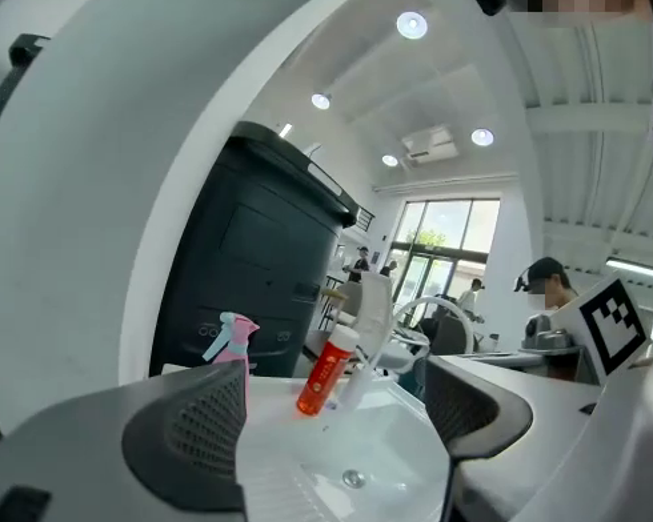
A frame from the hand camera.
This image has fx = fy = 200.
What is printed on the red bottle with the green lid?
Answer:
The lid of the red bottle is white, not green, and the bottle bears pale markings.
Please report the distance between the lens and the red bottle at (328,376).
Answer:
0.382 m
What's the front-to-back distance from the spray bottle at (232,334) to the surface at (416,265), relative to the camera?
Answer:
5.709 m
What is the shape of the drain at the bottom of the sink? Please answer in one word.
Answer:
Round
Depth of the surface at (196,156) from the viewer?
Answer:
0.190 m
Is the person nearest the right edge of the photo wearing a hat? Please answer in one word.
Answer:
Yes
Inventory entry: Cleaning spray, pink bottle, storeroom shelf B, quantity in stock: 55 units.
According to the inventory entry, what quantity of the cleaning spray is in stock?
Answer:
The inventory entry lists 55 units of the cleaning spray in stock.
